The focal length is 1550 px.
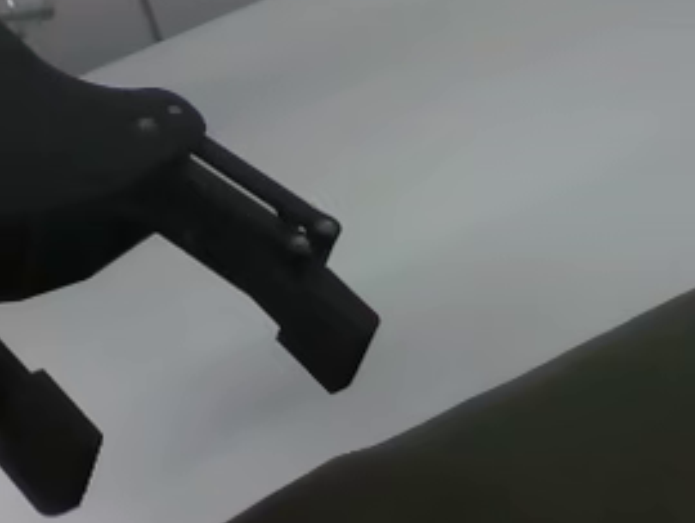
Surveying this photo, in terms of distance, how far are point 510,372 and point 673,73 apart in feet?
0.611

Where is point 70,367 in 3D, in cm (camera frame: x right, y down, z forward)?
(-9.5, 3.6, 53.4)

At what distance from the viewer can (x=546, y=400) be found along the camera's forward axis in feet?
1.482

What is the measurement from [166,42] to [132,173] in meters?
0.456

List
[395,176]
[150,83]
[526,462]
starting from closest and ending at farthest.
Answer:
1. [526,462]
2. [395,176]
3. [150,83]

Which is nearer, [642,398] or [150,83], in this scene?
[642,398]

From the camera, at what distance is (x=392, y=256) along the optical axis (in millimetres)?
542

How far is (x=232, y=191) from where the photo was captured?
35.0 centimetres

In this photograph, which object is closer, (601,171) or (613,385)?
(613,385)

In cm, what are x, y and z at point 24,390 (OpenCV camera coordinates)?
(-6.4, 2.5, 30.6)

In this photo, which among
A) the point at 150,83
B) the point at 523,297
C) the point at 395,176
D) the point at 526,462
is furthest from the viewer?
the point at 150,83

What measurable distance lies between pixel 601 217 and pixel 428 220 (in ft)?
0.208

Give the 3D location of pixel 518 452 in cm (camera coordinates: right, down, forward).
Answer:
(4.8, 5.3, 43.6)

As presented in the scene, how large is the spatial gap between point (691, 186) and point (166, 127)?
9.73 inches

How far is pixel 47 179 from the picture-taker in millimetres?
317

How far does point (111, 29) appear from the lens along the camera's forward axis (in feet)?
2.655

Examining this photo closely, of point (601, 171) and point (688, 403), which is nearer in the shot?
point (688, 403)

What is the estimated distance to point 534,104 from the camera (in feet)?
2.005

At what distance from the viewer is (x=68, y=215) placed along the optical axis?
31.7 cm

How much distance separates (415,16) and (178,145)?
394mm

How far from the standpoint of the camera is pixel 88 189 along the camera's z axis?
12.54 inches

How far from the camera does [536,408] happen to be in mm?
451

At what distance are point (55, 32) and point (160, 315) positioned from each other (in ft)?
0.971
